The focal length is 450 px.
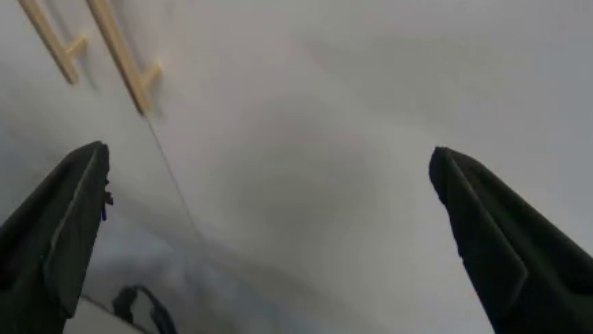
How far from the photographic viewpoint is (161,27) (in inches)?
10.33

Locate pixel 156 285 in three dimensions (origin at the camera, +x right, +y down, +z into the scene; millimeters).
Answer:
(-270, 229, 841)

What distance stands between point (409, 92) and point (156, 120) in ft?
0.849

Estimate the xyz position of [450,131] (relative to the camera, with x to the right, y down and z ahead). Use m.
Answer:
(0.070, -0.016, 0.217)

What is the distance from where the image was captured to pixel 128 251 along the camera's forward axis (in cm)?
87.3

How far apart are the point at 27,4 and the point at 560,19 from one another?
0.302 metres

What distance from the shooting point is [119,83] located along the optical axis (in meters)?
0.388

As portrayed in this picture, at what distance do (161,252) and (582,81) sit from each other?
0.811m

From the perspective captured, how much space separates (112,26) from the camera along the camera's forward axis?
26.4 centimetres

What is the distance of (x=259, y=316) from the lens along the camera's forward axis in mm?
783

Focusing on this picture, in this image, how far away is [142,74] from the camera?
0.329 meters

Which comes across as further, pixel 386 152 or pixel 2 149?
pixel 2 149

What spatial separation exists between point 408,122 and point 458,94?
32 millimetres

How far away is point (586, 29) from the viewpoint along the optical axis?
15.4 centimetres

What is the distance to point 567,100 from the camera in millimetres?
178

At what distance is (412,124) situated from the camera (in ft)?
0.741

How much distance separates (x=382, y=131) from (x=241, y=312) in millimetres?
631

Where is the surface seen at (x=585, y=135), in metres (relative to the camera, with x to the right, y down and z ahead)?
(0.110, -0.012, 0.187)

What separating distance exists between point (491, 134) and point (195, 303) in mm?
715
